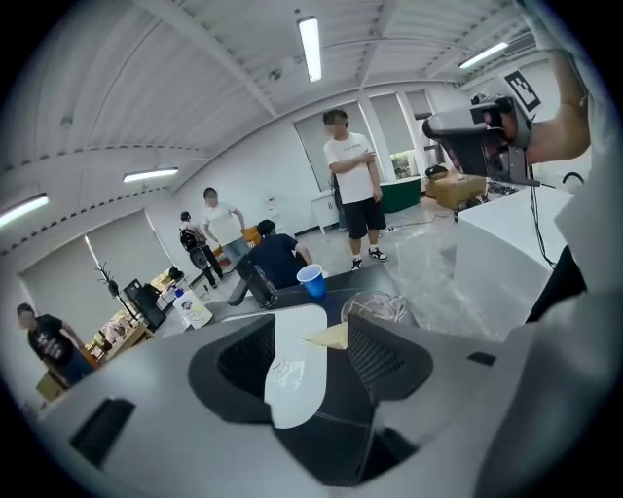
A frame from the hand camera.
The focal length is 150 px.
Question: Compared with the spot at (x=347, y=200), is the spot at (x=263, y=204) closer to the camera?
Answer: no

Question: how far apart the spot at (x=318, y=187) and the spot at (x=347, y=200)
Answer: about 2.04 meters

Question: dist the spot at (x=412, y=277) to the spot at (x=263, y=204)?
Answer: about 3.25 meters

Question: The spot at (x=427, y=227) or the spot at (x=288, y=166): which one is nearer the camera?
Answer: the spot at (x=427, y=227)

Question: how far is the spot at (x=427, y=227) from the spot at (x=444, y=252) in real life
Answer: about 0.68 meters

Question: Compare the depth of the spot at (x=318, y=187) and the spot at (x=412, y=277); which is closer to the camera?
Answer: the spot at (x=412, y=277)

